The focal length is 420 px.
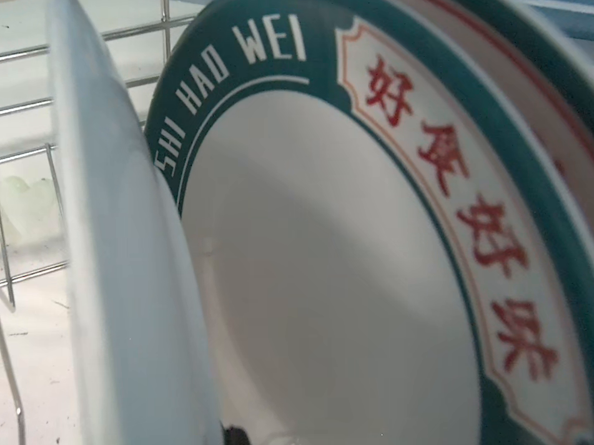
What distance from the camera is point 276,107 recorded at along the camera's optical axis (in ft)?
0.361

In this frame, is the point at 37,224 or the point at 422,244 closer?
the point at 422,244

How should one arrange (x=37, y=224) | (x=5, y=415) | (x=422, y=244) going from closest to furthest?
(x=422, y=244)
(x=5, y=415)
(x=37, y=224)

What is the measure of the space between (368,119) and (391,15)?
1.9 centimetres

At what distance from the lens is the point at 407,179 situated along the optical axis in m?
0.092

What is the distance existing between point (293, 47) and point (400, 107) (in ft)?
0.095

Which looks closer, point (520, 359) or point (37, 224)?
point (520, 359)

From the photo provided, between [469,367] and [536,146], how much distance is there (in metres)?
0.042

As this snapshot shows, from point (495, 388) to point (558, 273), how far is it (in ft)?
0.083

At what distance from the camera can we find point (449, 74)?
7.7cm

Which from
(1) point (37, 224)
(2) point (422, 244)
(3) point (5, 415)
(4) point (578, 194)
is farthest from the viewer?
(1) point (37, 224)

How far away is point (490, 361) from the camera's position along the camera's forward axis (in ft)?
0.285

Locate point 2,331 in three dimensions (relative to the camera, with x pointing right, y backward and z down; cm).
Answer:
(-15.0, -18.9, 5.3)

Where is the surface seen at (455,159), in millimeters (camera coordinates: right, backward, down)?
(26, -82, -11)

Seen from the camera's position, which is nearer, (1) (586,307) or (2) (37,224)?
(1) (586,307)

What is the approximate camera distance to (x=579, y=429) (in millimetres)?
76

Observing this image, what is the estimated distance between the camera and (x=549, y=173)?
2.79 inches

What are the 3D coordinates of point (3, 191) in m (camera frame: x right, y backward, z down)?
(-0.165, -0.207, -0.016)

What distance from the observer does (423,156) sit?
0.087 metres

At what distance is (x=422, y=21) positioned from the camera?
7.8 centimetres

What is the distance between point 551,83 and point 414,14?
23 millimetres

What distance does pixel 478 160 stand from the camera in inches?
3.10

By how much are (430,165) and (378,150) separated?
0.46 inches
